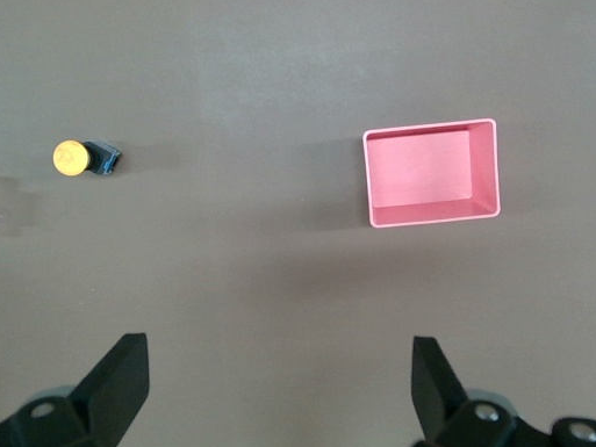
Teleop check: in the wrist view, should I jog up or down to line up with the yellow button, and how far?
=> up 2.1 inches
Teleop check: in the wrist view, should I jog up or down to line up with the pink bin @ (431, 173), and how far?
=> up 1.0 inches
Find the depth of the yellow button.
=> roughly 19.3 inches
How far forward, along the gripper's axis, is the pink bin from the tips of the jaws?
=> roughly 15.8 inches
